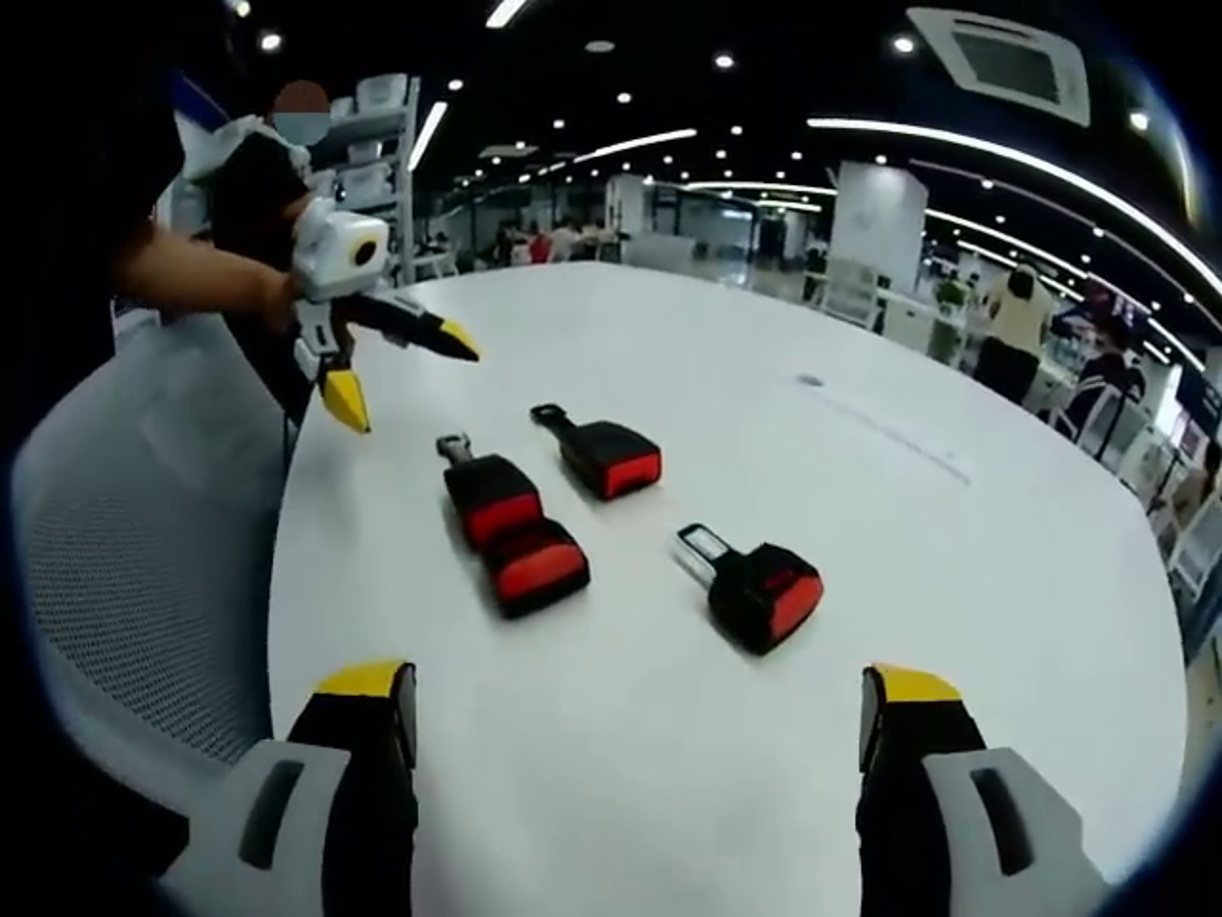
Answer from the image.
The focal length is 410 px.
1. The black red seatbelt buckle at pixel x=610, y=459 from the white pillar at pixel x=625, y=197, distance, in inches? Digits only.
264
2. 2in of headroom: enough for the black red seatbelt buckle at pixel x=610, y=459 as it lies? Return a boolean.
true
